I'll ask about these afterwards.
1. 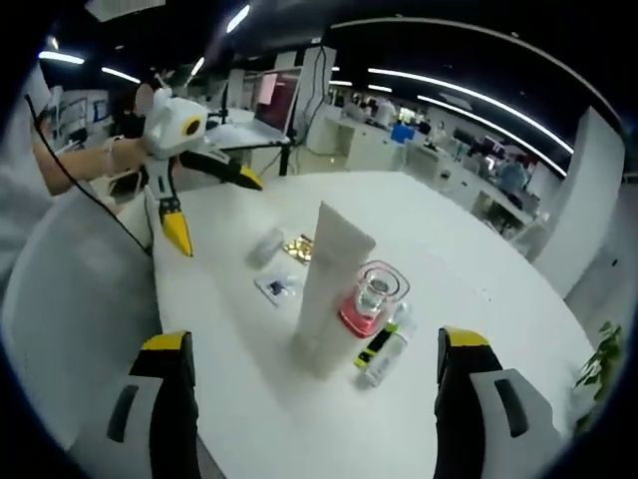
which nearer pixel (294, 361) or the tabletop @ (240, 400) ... The tabletop @ (240, 400)
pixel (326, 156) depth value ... 359 cm
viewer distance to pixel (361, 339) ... 16 cm
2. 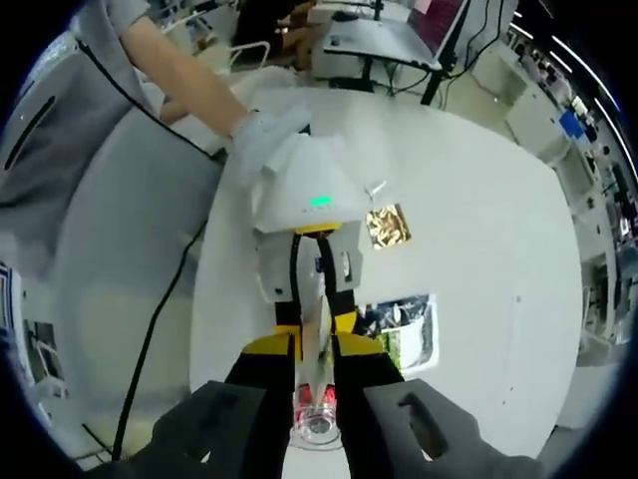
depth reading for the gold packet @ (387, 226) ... 31 cm
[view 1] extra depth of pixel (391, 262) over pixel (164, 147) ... 25 cm
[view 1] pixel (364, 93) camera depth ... 421 cm
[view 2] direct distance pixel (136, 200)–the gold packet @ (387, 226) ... 36 cm
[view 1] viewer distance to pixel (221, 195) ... 53 cm
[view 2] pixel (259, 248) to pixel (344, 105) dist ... 40 cm
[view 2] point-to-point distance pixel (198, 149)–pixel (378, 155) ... 32 cm
